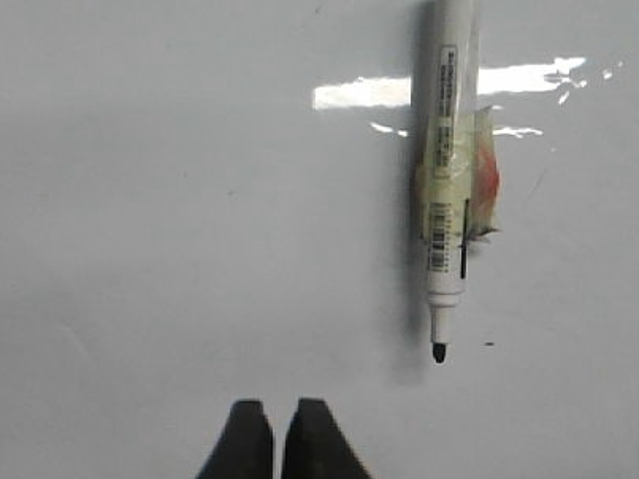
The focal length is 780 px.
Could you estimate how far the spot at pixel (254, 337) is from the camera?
It's about 290 millimeters away.
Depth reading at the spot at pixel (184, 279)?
Roughly 284 millimeters.
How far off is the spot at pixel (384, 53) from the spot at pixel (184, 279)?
I'd say 108 millimeters.
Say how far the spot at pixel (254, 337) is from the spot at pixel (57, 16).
Close to 133 millimeters.
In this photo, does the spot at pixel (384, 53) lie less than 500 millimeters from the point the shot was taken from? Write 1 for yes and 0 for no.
1
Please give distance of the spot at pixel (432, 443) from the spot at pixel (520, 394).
Estimated: 38 millimeters.
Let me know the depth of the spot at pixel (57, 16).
267 millimeters, roughly.
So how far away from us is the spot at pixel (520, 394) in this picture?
Somewhere near 301 millimeters.
